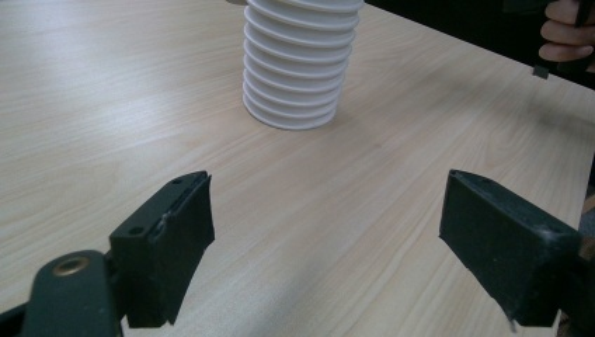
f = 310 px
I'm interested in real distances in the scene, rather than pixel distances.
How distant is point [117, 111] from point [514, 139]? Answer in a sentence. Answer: The distance separating point [514, 139] and point [117, 111] is roughly 368 mm.
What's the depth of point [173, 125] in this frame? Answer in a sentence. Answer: The camera sees point [173, 125] at a depth of 241 mm.
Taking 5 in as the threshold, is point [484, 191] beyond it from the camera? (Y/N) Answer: N
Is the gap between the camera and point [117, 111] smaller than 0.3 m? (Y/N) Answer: Y
